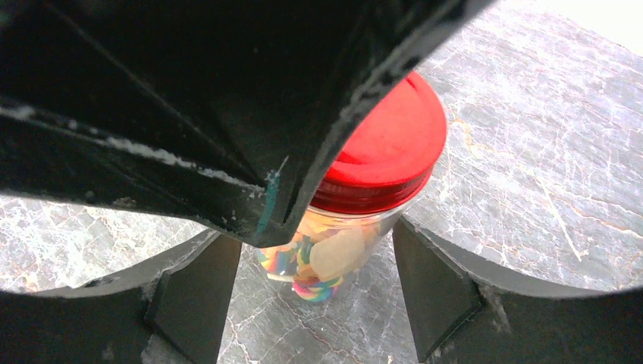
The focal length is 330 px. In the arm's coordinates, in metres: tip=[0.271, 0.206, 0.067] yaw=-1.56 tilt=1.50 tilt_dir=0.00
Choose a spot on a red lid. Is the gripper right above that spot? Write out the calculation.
Red lid: pixel (381, 170)
Spot straight below the gripper: (302, 267)
Error right in the image ≈ 0.009 m
Error up in the image ≈ -0.017 m (as if seen from straight overhead; perspective puts the point's pixel above the landing spot)
Image right, in the arm's axes = (cos(yaw), sin(yaw)) = (cos(-1.56), sin(-1.56)) = (0.011, -1.000)
Image up, in the arm's axes = (-sin(yaw), cos(yaw)) = (1.000, 0.011)
Move = error right * image right + error up * image up = 0.009 * (0.011, -1.000) + (-0.017) * (1.000, 0.011) = (-0.017, -0.009) m
New position = tip + move = (0.271, 0.206) + (-0.017, -0.009) = (0.254, 0.197) m
Length of the move = sqrt((-0.017)^2 + (-0.009)^2) = 0.019 m
Lined up (within 0.02 m)? 0.019 < 0.02, so yes
